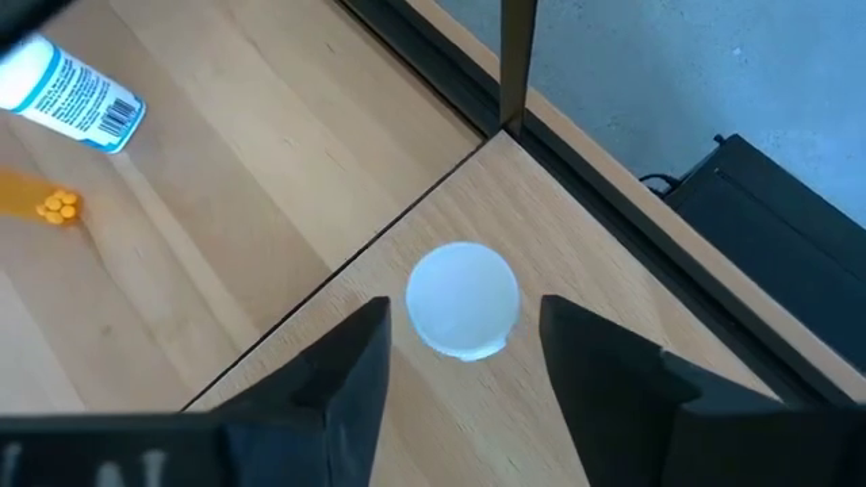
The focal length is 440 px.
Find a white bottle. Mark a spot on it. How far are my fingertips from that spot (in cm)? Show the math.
Where the fingertips would meet: pixel (473, 319), depth ≈ 10.9 cm
White bottle: pixel (56, 89), depth ≈ 20.6 cm
Forward = object depth - fingertip depth = 20.6 - 10.9 = 9.7 cm
Right of the fingertips ≈ -19.1 cm
Down from the fingertips ≈ -9.3 cm
Total distance = sqrt(forward^2 + right^2 + down^2) = sqrt(9.7^2 + (-19.1)^2 + (-9.3)^2) = 23.4 cm
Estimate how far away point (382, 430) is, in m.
0.15
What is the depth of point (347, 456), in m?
0.07
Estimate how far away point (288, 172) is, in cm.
22.5
